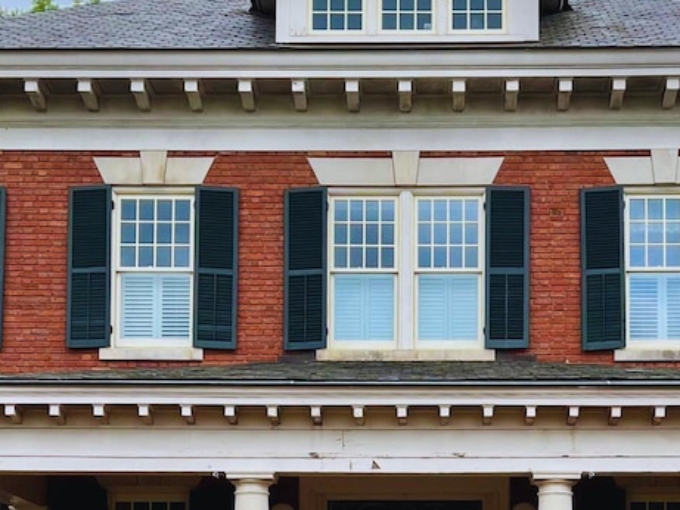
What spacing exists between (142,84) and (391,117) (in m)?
2.88

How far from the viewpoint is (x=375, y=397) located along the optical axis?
16.1m

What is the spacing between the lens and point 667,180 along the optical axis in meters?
19.2

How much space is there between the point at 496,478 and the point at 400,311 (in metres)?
2.19

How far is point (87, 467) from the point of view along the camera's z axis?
1631 cm

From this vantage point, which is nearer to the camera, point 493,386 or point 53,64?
point 493,386

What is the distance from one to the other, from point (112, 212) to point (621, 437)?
22.0 ft

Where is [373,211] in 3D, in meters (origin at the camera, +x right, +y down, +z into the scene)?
(0.39, -0.50, 19.58)

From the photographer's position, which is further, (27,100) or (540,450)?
(27,100)

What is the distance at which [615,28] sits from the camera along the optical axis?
20643 mm

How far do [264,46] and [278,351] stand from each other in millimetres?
3539

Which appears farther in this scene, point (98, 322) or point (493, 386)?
point (98, 322)

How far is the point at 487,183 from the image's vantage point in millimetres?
19433

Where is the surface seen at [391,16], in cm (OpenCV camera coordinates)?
(63, -289, 2056)

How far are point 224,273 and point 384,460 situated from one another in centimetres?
393

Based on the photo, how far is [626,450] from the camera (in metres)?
16.2

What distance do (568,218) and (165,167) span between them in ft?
15.4

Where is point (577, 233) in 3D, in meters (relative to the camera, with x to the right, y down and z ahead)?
(2.72, -0.25, 19.31)

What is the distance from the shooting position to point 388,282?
1940 centimetres

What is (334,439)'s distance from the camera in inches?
642

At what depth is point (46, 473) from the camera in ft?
58.0
